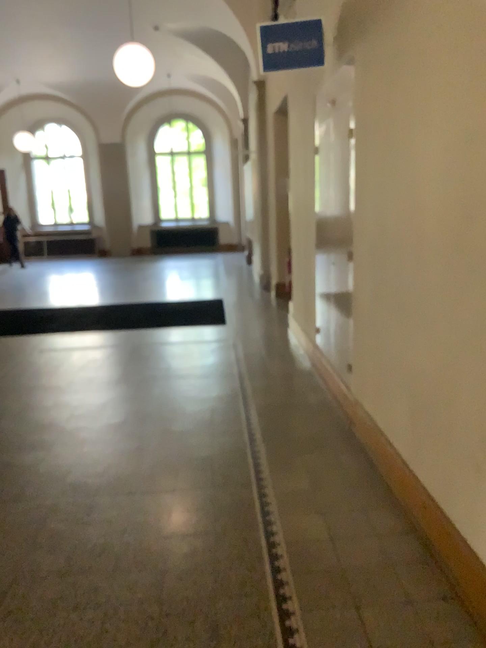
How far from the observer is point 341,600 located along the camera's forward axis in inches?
78.3

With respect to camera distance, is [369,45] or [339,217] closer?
[369,45]

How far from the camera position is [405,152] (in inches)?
91.2

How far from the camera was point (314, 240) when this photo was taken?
3.97 meters

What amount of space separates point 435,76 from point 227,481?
2.09m

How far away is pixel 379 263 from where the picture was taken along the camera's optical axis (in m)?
2.79

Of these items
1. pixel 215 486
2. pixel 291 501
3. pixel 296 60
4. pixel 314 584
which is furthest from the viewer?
pixel 296 60

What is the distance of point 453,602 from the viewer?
6.42 feet

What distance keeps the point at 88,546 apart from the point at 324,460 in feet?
4.36

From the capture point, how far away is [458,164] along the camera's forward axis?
1830 millimetres

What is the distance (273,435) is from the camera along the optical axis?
342 centimetres

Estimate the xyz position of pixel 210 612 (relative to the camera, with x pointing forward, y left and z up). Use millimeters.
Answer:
(1959, 113, -1054)

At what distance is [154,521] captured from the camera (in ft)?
8.32

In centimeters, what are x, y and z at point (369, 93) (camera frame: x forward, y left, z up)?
(279, -65, 113)

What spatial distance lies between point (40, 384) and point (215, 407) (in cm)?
161

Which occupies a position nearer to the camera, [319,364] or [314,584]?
[314,584]

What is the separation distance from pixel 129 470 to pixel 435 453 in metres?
1.67

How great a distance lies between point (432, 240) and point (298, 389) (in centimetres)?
234

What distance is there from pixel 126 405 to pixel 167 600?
2.13 m

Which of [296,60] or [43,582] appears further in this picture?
[296,60]

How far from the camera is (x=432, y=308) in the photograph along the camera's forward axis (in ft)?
7.02

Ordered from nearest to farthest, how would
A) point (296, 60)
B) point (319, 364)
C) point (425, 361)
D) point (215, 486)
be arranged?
point (425, 361) < point (215, 486) < point (296, 60) < point (319, 364)

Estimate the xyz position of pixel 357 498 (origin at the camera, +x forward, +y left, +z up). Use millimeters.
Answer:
(2654, -556, -878)
